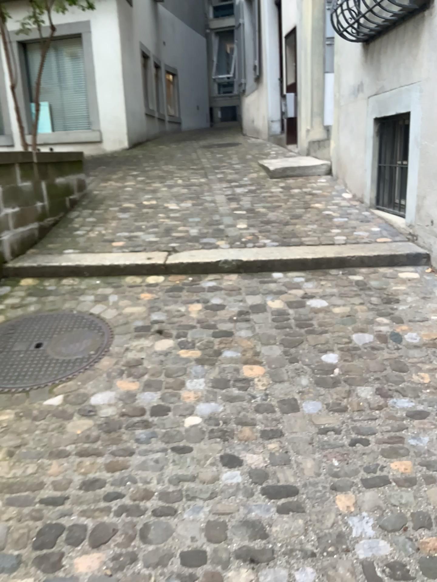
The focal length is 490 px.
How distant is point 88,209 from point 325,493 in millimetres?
3448

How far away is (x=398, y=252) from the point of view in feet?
10.7

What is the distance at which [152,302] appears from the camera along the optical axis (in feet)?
9.34

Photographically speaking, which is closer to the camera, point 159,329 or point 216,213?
point 159,329

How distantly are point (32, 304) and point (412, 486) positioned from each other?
223cm

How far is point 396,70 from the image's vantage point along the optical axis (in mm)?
3449

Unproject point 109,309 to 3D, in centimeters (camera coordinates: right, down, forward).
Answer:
(-62, 14, 280)

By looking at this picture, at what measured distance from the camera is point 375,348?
2.38 meters

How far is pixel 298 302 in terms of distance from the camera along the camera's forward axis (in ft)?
9.27

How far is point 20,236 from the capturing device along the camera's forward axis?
11.2ft

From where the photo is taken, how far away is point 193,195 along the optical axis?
476cm

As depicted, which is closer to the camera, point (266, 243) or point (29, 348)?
point (29, 348)

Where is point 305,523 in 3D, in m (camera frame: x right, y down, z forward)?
(0.28, 0.77, 1.57)

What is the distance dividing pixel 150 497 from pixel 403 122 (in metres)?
2.98

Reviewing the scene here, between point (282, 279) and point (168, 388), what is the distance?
1.24 metres

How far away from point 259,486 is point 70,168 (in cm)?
340

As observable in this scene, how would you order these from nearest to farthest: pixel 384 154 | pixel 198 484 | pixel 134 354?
1. pixel 198 484
2. pixel 134 354
3. pixel 384 154

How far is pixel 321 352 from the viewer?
7.77 ft

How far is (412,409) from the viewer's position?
6.47ft

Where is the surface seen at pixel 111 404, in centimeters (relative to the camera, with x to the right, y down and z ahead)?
(-45, 51, 206)

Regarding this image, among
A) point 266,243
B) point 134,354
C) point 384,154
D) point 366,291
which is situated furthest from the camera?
point 384,154

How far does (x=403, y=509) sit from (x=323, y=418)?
1.53 feet

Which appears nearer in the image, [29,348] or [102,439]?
[102,439]
